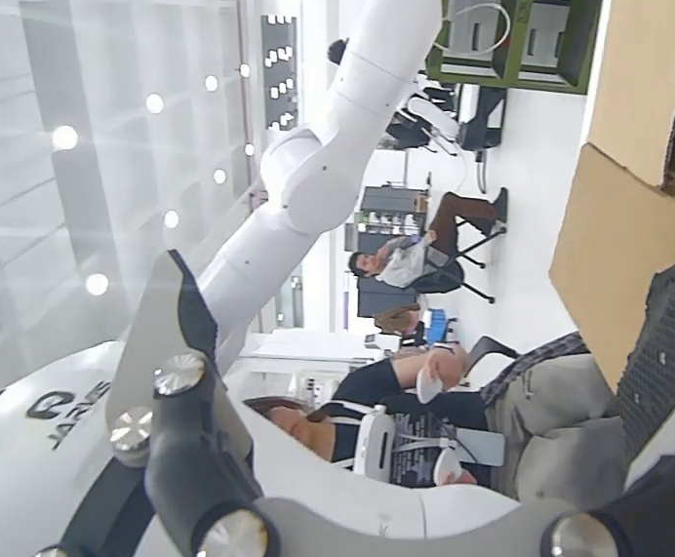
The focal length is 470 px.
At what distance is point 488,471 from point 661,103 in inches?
43.09

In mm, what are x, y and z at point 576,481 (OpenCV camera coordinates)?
(445, 391, 844)

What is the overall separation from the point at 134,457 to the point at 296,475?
41.2 centimetres

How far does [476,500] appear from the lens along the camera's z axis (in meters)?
0.478

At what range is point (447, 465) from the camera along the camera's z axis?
1093mm

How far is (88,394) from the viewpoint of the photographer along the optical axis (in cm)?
44.1

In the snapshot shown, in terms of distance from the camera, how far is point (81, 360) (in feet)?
1.627

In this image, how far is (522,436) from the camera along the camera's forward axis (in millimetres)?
1041

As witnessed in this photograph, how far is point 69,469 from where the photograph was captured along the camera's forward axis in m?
0.388

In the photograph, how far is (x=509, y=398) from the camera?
110.1cm

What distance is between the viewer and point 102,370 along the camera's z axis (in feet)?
1.554

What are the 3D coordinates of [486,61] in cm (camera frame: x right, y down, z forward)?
(60.1, -91.4, 180.8)

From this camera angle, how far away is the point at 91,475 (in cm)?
38.7

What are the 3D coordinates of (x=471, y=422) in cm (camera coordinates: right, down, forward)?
(34.2, 38.1, 122.0)
